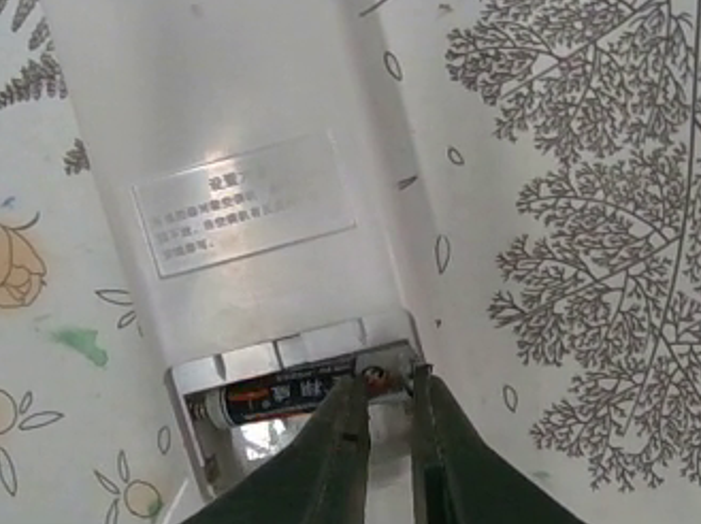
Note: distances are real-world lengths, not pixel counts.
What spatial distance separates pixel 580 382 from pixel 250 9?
96 mm

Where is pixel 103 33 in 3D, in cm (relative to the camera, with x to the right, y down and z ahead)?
(-4.4, -4.1, 15.3)

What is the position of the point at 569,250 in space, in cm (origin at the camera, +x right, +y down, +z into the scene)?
(4.4, -0.2, 16.5)

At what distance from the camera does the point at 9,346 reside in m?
0.181

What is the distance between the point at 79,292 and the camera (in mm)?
178

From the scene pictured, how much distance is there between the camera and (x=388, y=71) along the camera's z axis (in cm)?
16.5

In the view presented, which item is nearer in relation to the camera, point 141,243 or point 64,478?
point 141,243

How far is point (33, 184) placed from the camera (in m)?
0.176

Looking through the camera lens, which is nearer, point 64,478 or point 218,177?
point 218,177

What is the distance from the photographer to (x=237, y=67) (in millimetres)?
152

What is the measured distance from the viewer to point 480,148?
16.5cm

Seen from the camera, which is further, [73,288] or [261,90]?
[73,288]

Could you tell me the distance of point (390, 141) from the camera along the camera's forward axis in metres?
0.167

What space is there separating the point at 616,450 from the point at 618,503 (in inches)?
0.46

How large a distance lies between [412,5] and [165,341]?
0.080 m

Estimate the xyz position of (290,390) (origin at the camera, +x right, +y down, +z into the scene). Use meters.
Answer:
(-0.011, 0.025, 0.162)

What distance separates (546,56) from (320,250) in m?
0.058

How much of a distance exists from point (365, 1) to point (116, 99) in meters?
0.051

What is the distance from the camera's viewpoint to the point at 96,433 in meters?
0.181

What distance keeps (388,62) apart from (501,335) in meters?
0.059

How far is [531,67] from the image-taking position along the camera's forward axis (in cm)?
16.2
